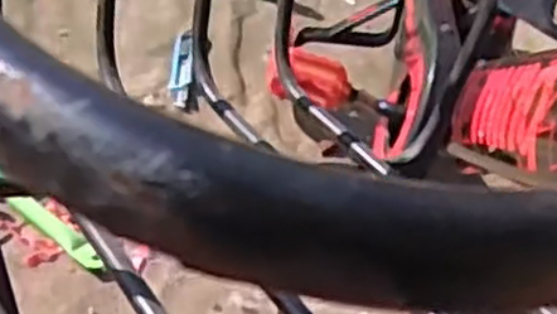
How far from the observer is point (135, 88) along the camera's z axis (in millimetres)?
1252

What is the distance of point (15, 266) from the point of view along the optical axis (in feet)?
3.198

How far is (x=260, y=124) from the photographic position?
1192 millimetres

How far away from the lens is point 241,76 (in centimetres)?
124.8

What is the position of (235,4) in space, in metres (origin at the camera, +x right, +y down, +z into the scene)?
(-0.062, -0.217, 1.338)

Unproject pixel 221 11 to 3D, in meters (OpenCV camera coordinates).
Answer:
(-0.081, -0.204, 1.325)

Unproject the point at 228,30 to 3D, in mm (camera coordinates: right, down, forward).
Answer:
(-69, -175, 1306)

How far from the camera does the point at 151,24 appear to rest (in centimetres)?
130.0

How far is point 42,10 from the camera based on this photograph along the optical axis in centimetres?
130.5

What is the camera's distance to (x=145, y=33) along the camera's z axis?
1292mm

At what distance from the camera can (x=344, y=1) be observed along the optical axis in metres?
1.416

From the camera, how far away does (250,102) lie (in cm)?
122.7
